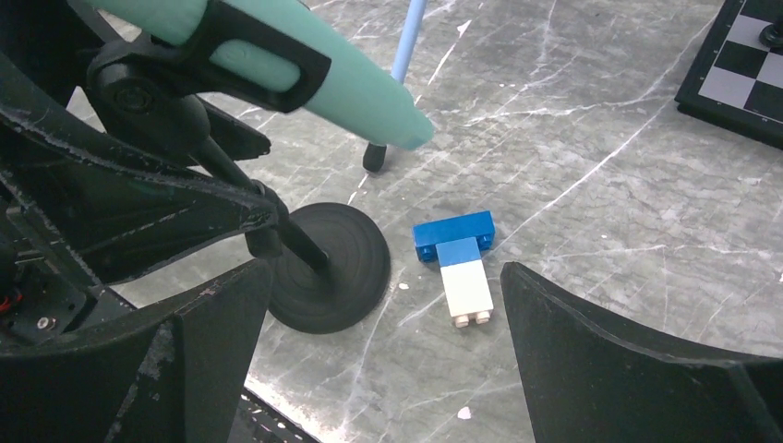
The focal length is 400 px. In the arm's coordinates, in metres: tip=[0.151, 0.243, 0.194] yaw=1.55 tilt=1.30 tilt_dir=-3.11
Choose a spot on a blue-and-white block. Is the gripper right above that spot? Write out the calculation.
Blue-and-white block: at (452, 240)
Spot straight below the gripper: (429, 339)
Error right in the picture ≈ 0.024 m
Error up in the picture ≈ 0.070 m
Picture right, in the arm's axes = (cos(yaw), sin(yaw)) = (cos(1.55), sin(1.55)) = (0.021, 1.000)
Picture up, in the arm's axes = (-sin(yaw), cos(yaw)) = (-1.000, 0.021)
Move = error right × picture right + error up × picture up = 0.024 × (0.021, 1.000) + 0.070 × (-1.000, 0.021) = (-0.069, 0.025) m
Target = tip + move = (0.151, 0.243) + (-0.069, 0.025) = (0.082, 0.268) m
Distance to move = √((-0.069)² + 0.025²) = 0.073 m
Lined up (within 0.02 m)? 0.073 ≥ 0.02, so no
